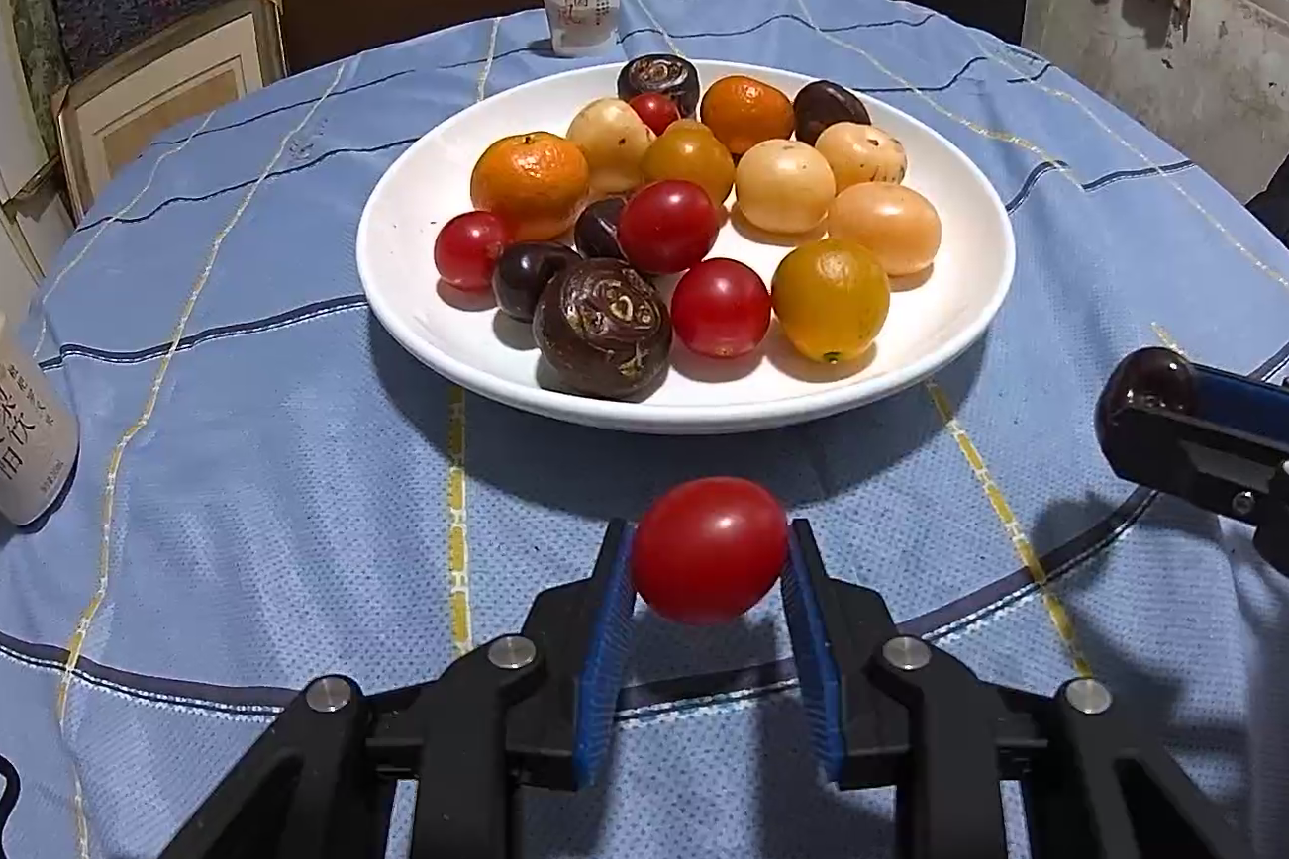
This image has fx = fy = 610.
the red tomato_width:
3 centimetres
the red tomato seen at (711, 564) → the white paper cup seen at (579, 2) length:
45 centimetres
